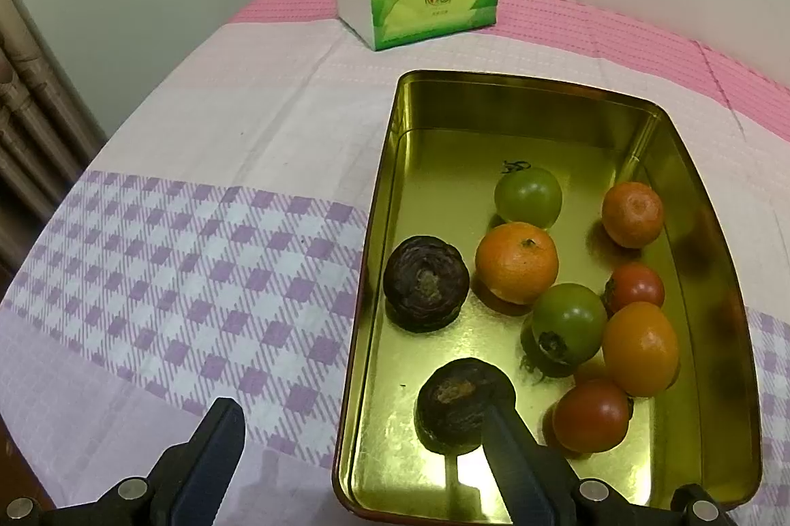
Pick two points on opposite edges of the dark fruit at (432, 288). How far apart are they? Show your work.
Actual size ≈ 3.8 cm
Endpoints: (386, 265), (462, 303)
Size in the image = √((462 - 386)² + (303 - 265)²) = 85 px
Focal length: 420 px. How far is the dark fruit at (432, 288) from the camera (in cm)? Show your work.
Depth = focal length · actual size / size in the image = 420 · 3.8 / 85 = 18.8 cm
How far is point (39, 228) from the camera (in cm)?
82.7
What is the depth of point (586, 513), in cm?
6.7
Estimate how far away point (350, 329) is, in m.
0.204
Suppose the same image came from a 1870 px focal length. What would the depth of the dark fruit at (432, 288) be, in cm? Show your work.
Depth = focal length · actual size / size in the image = 1870 · 3.8 / 85 = 83.6 cm
